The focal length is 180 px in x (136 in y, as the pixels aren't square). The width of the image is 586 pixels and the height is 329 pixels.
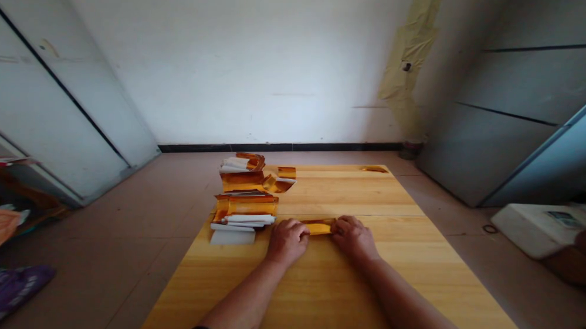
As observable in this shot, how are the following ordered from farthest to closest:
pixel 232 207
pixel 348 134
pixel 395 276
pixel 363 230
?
pixel 348 134 > pixel 232 207 > pixel 363 230 > pixel 395 276

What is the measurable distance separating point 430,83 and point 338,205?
4.884 feet

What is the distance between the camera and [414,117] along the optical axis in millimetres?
1522

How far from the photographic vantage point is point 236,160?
0.644m

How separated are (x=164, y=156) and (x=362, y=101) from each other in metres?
2.264

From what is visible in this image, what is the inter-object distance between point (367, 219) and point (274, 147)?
1.542 m

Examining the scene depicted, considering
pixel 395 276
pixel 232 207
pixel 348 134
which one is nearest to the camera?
pixel 395 276

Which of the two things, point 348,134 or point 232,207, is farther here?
point 348,134

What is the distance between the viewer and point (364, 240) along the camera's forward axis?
0.405 metres

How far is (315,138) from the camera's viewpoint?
181.4 centimetres

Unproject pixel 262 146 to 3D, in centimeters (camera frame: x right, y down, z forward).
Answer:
(-32.4, -25.2, 193.2)

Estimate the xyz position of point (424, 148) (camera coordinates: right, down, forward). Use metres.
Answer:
(1.129, -0.188, 1.553)

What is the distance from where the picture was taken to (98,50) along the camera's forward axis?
1.088 meters

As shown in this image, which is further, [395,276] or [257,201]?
[257,201]

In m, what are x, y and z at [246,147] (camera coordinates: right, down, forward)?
(-0.478, -0.245, 1.905)

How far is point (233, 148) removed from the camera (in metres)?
1.892

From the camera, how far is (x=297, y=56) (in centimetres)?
131.6

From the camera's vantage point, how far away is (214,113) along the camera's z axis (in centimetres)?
155.4

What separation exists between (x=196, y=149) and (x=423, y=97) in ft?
7.117

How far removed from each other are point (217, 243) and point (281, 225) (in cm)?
16.2

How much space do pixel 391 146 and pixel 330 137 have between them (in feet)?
2.164

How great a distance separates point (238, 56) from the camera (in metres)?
1.279
